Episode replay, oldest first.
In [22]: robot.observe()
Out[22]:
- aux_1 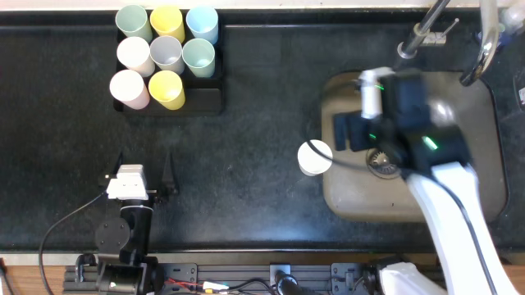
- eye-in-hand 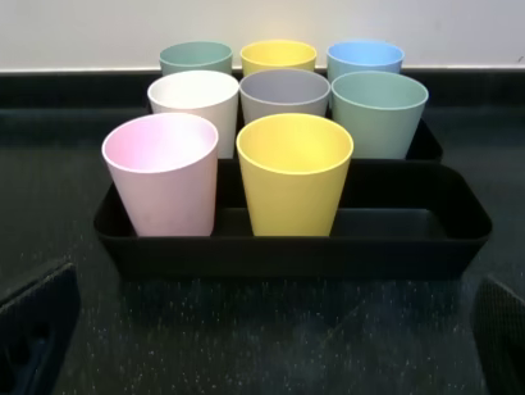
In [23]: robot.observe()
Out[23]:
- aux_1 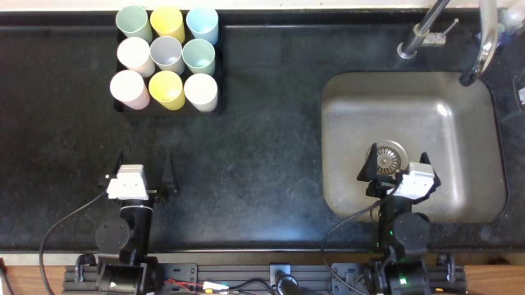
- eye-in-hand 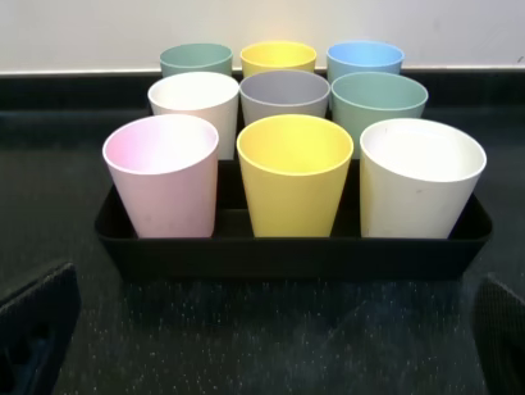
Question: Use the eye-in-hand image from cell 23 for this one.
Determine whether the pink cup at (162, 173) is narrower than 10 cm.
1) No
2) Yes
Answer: 2

